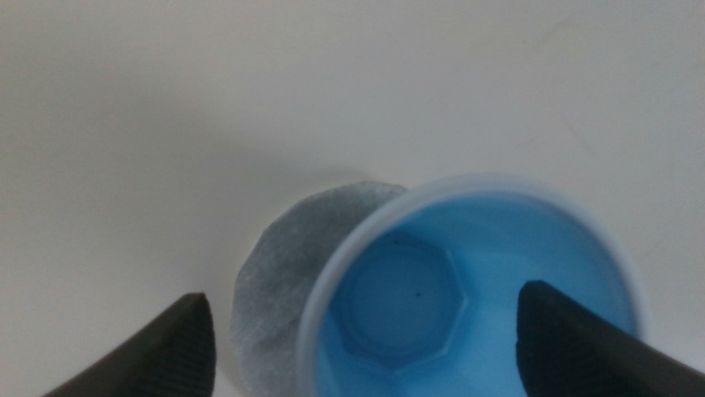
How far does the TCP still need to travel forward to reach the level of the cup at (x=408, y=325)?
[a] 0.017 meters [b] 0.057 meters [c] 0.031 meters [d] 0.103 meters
[b]
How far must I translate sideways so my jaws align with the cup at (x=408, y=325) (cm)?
1.7 centimeters to the right
